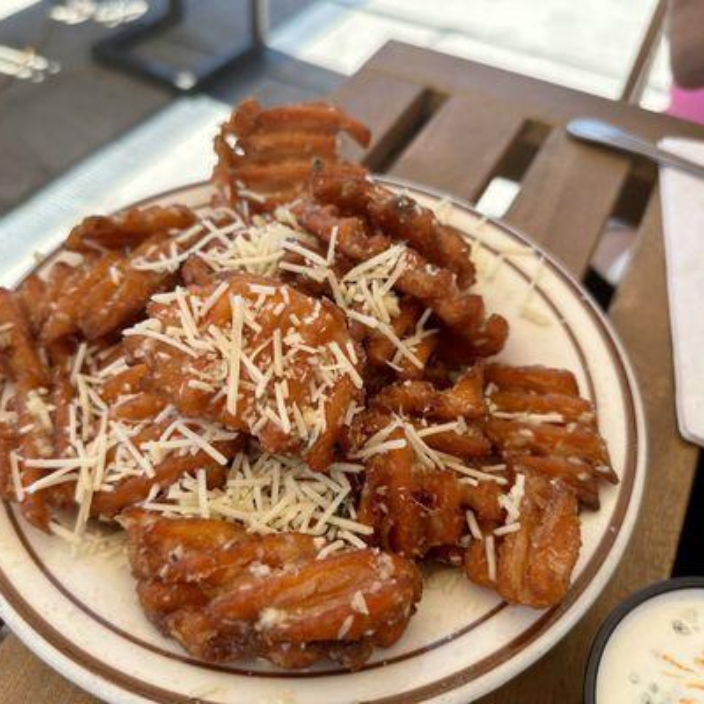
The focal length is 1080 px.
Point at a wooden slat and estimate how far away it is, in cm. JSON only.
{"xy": [569, 198], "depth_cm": 48.4}
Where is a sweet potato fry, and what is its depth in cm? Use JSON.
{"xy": [268, 592], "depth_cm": 30.6}
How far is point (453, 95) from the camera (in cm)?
54.4
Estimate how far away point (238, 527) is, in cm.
32.5
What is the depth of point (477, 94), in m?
0.544
